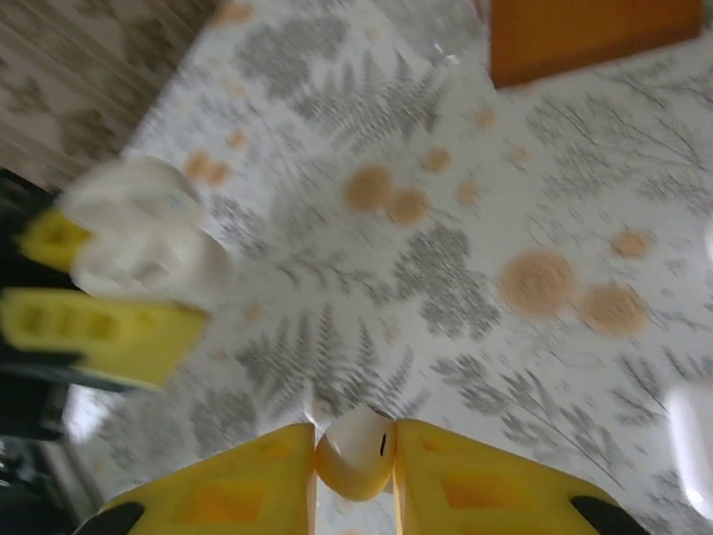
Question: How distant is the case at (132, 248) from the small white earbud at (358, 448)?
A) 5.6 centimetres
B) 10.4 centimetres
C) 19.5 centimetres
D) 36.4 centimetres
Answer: B

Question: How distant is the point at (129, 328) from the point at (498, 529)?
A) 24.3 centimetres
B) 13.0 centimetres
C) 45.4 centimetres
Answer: B

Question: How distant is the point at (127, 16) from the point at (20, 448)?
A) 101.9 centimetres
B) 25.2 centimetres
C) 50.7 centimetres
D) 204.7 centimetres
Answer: C

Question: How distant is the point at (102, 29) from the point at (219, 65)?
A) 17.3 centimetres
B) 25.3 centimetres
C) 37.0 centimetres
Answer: A

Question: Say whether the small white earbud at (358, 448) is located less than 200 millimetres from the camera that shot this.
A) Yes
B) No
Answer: A

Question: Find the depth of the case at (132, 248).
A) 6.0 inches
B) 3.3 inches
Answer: A

